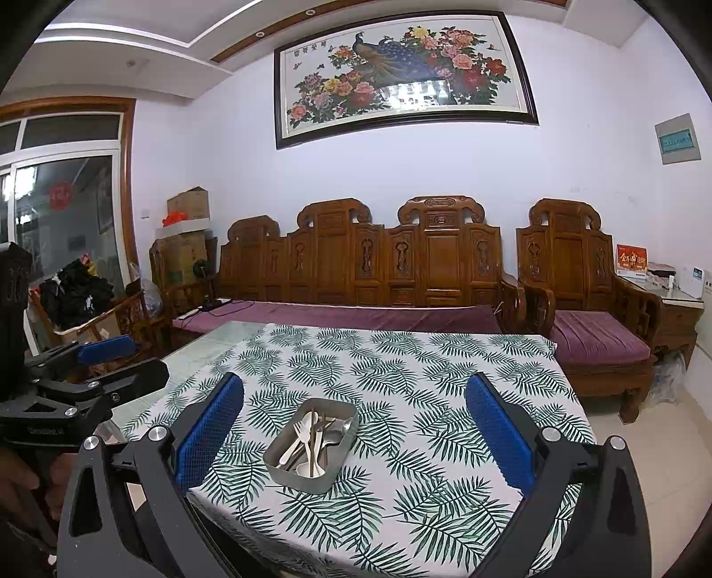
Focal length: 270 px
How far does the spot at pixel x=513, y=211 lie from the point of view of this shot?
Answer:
That's 54.3 inches.
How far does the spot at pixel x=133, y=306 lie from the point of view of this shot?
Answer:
That's 44.1 inches.
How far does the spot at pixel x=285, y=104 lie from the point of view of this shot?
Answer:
That's 64.8 inches.
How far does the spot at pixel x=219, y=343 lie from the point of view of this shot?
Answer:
That's 40.0 inches.
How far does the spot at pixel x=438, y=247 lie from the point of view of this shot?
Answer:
That's 61.1 inches.
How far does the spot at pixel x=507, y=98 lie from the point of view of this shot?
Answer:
That's 45.3 inches.
